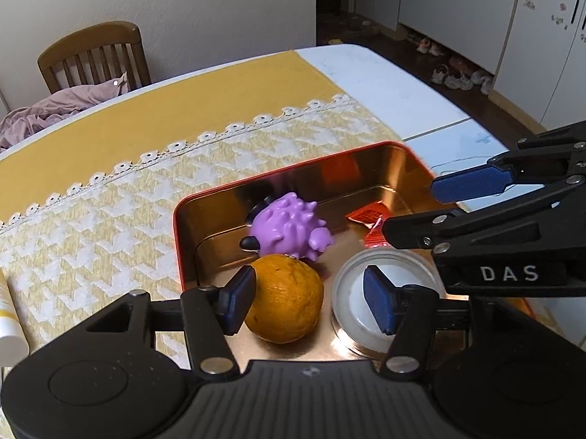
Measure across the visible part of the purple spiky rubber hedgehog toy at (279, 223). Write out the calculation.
Physical size ≈ 5.1 cm
Edges: (252, 221), (327, 228)
Size in pixels = √((327 - 252)² + (228 - 221)²) = 75 px
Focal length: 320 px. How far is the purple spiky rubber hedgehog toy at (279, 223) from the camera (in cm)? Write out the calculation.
Depth = focal length · physical size / size in pixels = 320 · 5.1 / 75 = 21.8 cm
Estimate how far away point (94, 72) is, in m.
0.815
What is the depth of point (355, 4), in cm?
256.2
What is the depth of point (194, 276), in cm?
20.2
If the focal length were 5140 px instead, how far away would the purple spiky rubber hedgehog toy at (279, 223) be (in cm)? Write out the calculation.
Depth = focal length · physical size / size in pixels = 5140 · 5.1 / 75 = 349.5 cm
